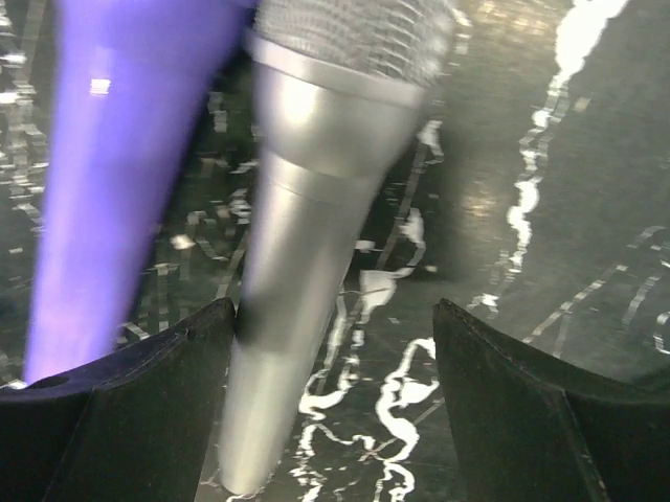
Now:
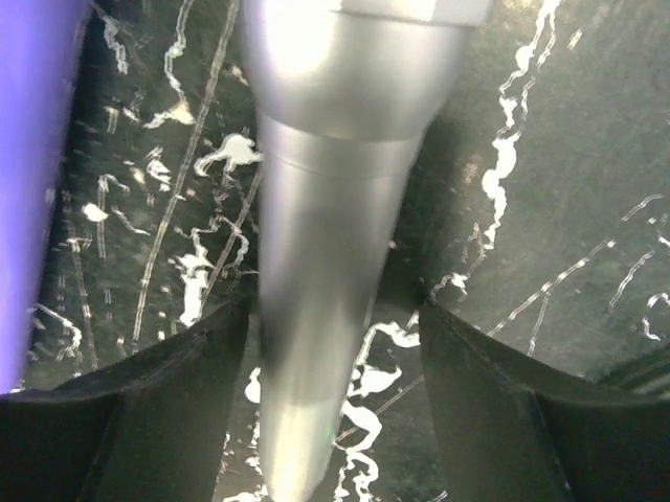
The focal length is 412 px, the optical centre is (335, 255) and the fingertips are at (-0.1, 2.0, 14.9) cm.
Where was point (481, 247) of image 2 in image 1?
[506, 270]
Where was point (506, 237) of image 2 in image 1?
[530, 263]
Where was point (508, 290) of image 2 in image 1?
[532, 308]
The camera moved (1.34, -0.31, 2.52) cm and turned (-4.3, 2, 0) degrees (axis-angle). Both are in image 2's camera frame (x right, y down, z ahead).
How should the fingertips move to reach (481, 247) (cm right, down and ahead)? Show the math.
Same point in image 1: (506, 270)
Lens distortion: small, but the shift is too small to rely on once the turn is undone
Depth by eye ~ 13.6 cm
Right of the camera = (x - centre x) * depth / focal length = (481 - 335) * 13.6 / 412 = 4.8 cm
Down from the camera = (y - centre y) * depth / focal length = (247 - 255) * 13.6 / 412 = -0.3 cm
Offset = (right, down, depth) - fingertips = (4.8, -0.3, 13.6) - (-0.1, 2.0, 14.9) = (4.9, -2.3, -1.3) cm
Between the fingers? no
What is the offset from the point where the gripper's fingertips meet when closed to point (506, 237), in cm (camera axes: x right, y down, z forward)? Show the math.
Same point in image 1: (530, 263)
Lens distortion: small
Without the rotation = (530, 263) rotated by (4.3, -2, 0) degrees = (513, 232)
Shift in x = 513 - 506 = 7 px, too small to triangulate
Depth by eye ~ 13.3 cm
Right of the camera = (x - centre x) * depth / focal length = (506 - 335) * 13.3 / 412 = 5.5 cm
Down from the camera = (y - centre y) * depth / focal length = (237 - 255) * 13.3 / 412 = -0.6 cm
Offset = (right, down, depth) - fingertips = (5.5, -0.6, 13.3) - (-0.1, 2.0, 14.9) = (5.6, -2.6, -1.6) cm
Between the fingers? no
